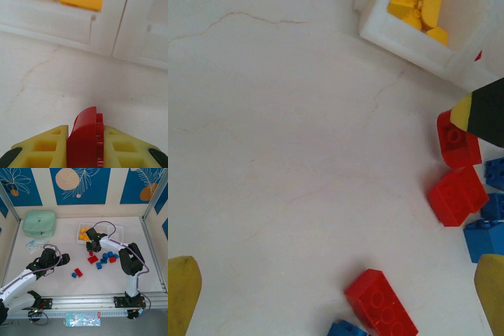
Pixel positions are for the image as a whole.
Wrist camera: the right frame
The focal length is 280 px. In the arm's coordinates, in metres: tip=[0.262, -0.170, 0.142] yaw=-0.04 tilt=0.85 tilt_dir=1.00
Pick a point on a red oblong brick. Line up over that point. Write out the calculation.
Red oblong brick: pixel (381, 304)
Going straight down, the gripper lands at: (250, 254)
Error right in the image ≈ 0.100 m
Error up in the image ≈ -0.041 m
Image right, in the arm's axes = (cos(yaw), sin(yaw)) = (cos(-0.04), sin(-0.04)) = (0.999, -0.040)
Image up, in the arm's axes = (-sin(yaw), cos(yaw)) = (0.040, 0.999)
Move = error right * image right + error up * image up = 0.100 * (0.999, -0.040) + (-0.041) * (0.040, 0.999) = (0.098, -0.045) m
New position = tip + move = (0.262, -0.170) + (0.098, -0.045) = (0.360, -0.215) m
Length of the move = sqrt(0.098^2 + (-0.045)^2) = 0.108 m
Lined up to begin with (within 0.02 m)? 0.108 >= 0.02, so no
